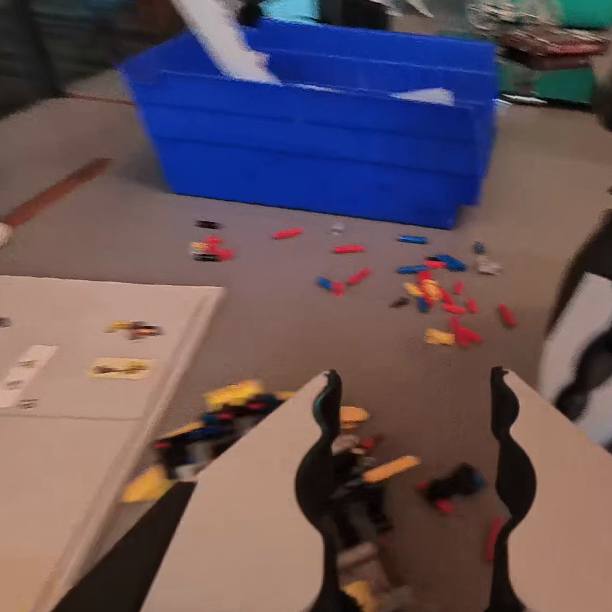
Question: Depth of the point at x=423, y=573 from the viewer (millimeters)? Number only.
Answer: 205

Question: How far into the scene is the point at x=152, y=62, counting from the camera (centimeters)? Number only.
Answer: 52.5

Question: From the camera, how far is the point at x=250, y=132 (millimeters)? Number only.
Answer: 475

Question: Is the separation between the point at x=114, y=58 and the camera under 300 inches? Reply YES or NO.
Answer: YES.

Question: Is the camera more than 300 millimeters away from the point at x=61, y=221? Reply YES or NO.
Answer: YES.

